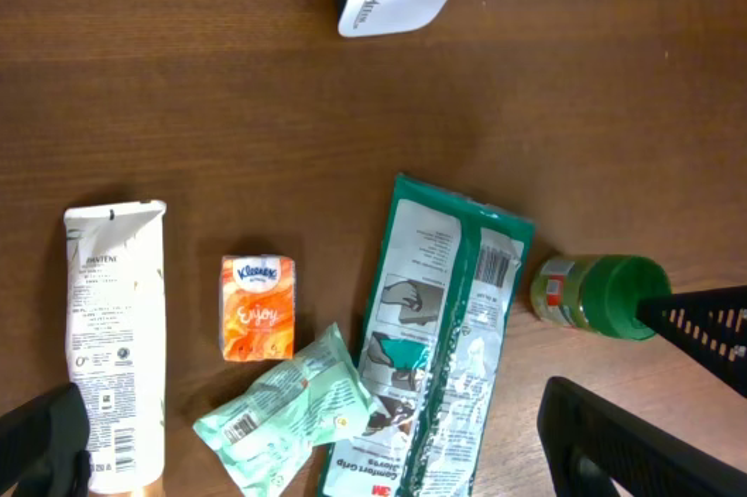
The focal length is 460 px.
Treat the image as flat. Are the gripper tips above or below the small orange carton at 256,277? The gripper tips appear below the small orange carton at 256,277 in the image.
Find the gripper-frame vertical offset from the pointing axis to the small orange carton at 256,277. Move 9.7 cm down.
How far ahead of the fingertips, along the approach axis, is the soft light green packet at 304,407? 17.4 cm more.
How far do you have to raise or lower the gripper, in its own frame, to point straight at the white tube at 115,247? Move 6.4 cm down.
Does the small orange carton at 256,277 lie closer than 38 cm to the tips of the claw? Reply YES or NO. YES
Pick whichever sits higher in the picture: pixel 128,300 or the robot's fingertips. In the picture, pixel 128,300 appears higher than the robot's fingertips.
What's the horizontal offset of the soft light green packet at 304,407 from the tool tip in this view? Best guess: 0.8 cm to the left.
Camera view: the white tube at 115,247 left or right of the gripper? Left!
